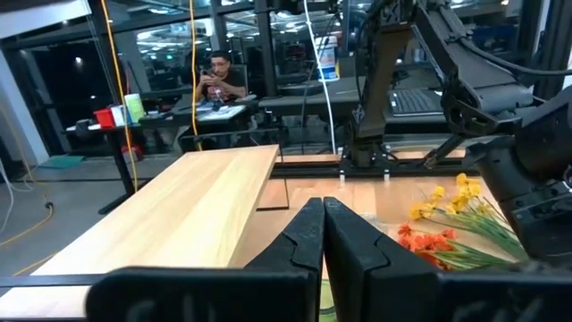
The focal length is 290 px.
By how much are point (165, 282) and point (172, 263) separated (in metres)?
0.254

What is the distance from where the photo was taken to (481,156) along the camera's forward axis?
1.010ft

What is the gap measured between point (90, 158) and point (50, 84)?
3.397 ft

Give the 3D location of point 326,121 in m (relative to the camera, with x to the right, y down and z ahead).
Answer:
(0.142, -0.159, 1.081)

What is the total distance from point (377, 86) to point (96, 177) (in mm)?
3862

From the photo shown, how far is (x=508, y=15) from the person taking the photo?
3073mm

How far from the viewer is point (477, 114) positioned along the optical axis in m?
0.298

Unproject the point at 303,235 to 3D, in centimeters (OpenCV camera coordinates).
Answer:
(0.4, 1.8, 7.5)

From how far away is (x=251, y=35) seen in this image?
336.3 centimetres

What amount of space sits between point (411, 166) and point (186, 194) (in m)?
0.541

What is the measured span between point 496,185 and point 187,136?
7.039ft

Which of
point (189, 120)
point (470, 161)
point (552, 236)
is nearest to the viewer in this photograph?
point (552, 236)

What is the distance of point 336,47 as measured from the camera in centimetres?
129.5

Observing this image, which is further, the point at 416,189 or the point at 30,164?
the point at 30,164

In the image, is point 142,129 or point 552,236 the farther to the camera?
point 142,129

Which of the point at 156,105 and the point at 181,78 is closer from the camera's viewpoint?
the point at 156,105

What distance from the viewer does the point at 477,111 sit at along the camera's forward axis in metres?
0.298

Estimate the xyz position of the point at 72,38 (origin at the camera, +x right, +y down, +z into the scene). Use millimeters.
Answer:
(-2584, -1507, 3429)

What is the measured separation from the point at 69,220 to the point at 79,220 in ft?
0.406

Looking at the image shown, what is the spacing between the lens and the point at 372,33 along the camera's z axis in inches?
19.24

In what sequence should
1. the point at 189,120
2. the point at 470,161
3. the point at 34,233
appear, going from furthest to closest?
the point at 34,233
the point at 189,120
the point at 470,161

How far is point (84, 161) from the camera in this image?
4.133 m

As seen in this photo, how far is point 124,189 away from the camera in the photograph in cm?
312.9
